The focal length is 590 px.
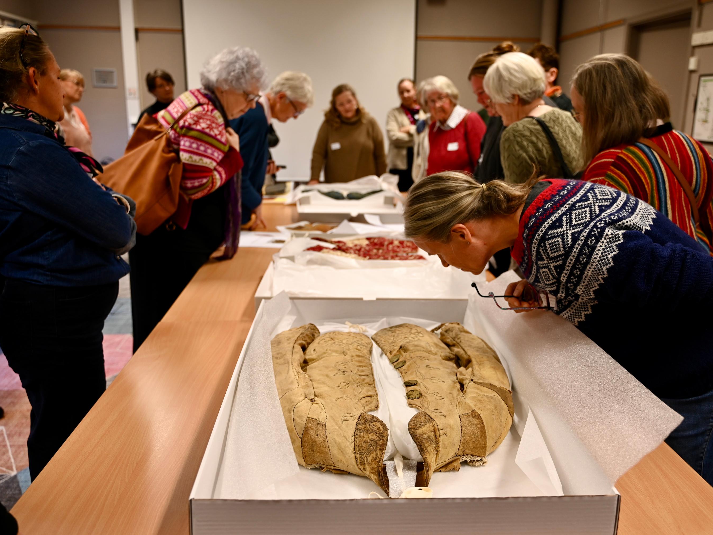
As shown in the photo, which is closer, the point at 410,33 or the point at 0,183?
the point at 0,183

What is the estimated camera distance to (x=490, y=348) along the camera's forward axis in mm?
1336

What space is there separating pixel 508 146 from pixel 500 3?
5.70 meters

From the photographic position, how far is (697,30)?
158 inches

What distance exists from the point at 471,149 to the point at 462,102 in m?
4.07

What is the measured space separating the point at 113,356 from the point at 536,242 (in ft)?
9.06

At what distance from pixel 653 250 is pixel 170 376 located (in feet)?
3.49

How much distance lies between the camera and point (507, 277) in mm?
1609

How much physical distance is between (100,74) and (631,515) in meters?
7.51

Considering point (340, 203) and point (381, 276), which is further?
point (340, 203)

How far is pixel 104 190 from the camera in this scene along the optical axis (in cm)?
145

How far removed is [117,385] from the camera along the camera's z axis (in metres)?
1.34

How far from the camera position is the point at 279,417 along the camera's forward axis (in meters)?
1.01

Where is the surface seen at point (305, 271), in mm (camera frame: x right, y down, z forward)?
(-173, 13, 2011)

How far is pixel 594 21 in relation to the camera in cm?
583

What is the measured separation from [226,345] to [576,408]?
0.93 meters

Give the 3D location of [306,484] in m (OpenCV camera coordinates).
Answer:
(-0.08, 0.36, 0.97)

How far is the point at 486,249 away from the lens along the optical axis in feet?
3.89

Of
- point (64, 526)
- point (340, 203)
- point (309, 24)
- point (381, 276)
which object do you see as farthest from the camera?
point (309, 24)

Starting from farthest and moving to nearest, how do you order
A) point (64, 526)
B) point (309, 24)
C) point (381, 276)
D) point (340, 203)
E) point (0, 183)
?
point (309, 24), point (340, 203), point (381, 276), point (0, 183), point (64, 526)

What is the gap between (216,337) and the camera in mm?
1624

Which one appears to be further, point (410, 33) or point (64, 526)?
point (410, 33)

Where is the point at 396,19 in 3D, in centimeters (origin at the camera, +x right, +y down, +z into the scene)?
(46, -284, 669)
